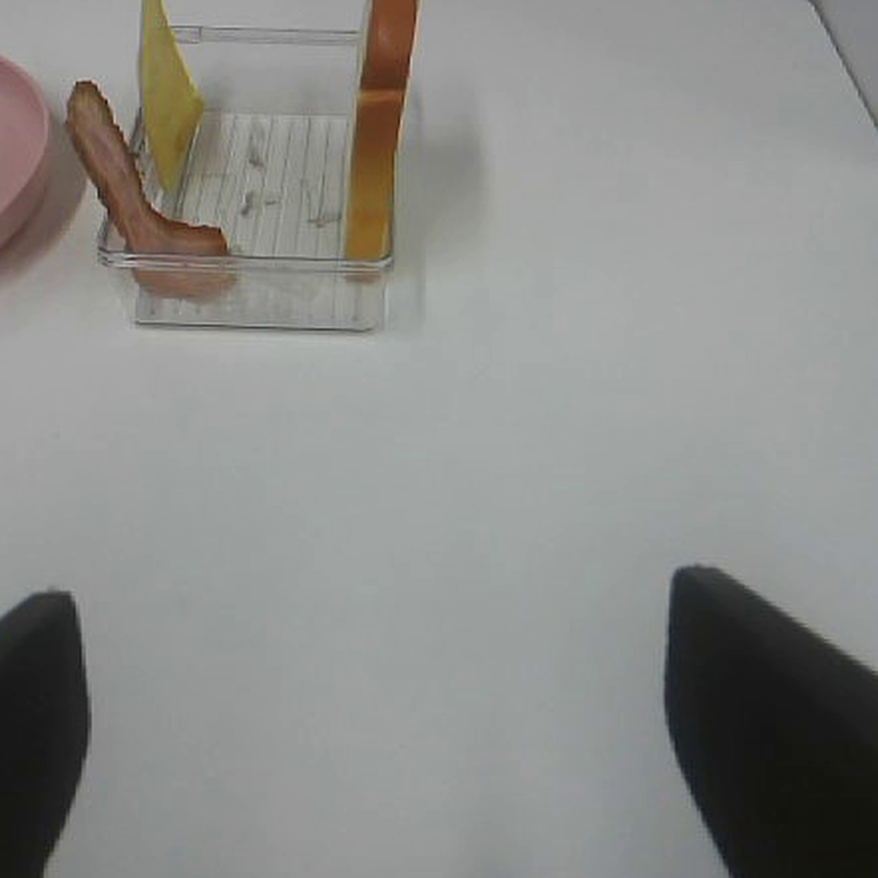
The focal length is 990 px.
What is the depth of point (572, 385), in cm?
45.5
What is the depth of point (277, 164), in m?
0.556
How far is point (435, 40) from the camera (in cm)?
63.2
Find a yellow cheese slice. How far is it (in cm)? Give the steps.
Location: (170, 96)
Edge pixels: (162, 1), (178, 180)
Apparent size = sqrt((178 - 162)^2 + (180 - 1)^2) = 180 px
Real size: about 9.2 cm
Depth = focal length * real size / apparent size = 990 * 9.2 / 180 = 50.6 cm
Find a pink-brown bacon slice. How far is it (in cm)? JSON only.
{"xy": [104, 152], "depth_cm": 44.2}
